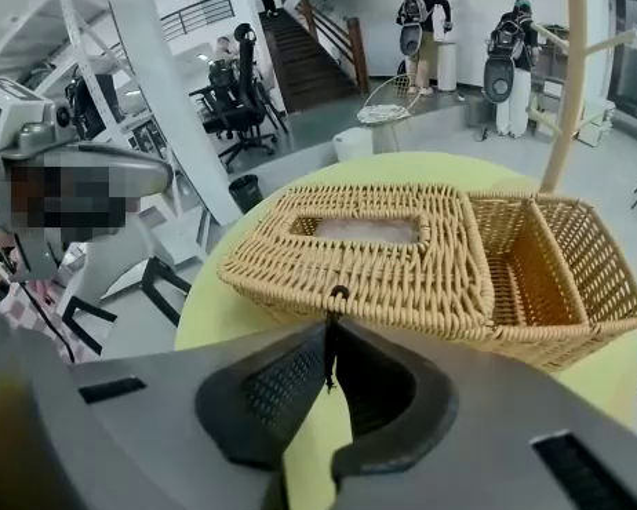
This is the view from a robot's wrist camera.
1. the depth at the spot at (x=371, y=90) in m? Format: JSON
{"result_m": 2.80}
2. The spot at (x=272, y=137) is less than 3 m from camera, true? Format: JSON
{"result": true}
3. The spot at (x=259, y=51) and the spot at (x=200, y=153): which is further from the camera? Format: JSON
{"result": "spot at (x=259, y=51)"}
